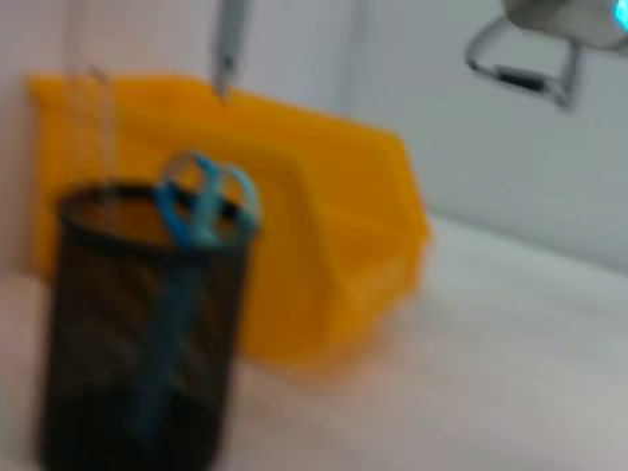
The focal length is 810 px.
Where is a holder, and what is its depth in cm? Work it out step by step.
Location: (137, 337)
Endpoints: (52, 324), (234, 339)
Apparent size = sqrt((234 - 52)^2 + (339 - 324)^2) = 183 px
True size: about 7.0 cm
Distance from the camera = focal length * true size / apparent size = 810 * 7.0 / 183 = 31.0 cm
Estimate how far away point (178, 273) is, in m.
0.309
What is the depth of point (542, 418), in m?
0.458
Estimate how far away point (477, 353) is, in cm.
52.5
